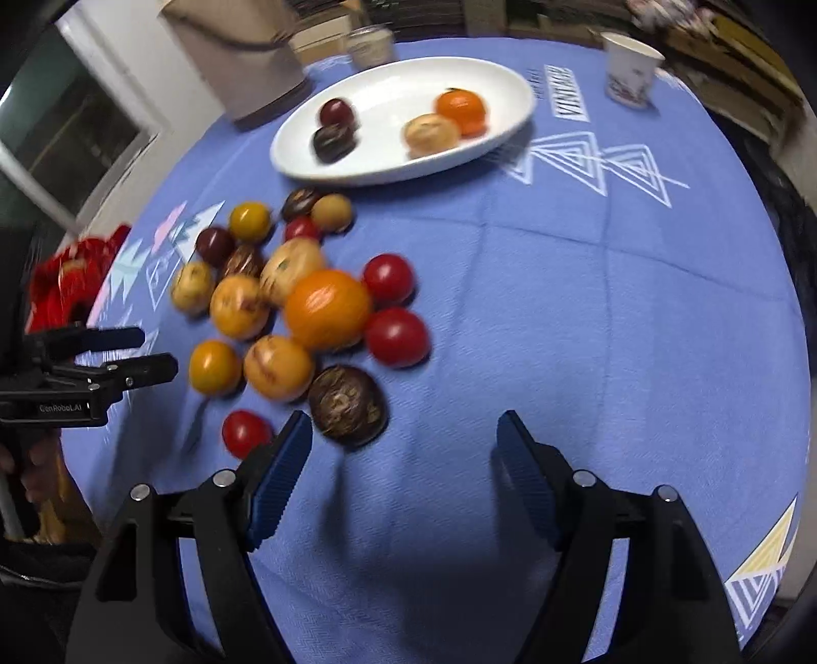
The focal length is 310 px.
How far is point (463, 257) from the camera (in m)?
0.187
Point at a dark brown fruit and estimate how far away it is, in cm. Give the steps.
Position in the image: (347, 403)
Endpoints: (323, 370), (370, 441)
Size in pixels = sqrt((370 - 323)^2 + (441 - 370)^2) = 85 px
True size ≈ 4.3 cm
Distance from the camera = focal length * true size / size in pixels = 310 * 4.3 / 85 = 15.7 cm
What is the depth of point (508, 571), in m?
0.115
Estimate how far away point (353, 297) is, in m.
0.154
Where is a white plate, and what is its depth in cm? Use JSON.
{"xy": [408, 86], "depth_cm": 28.7}
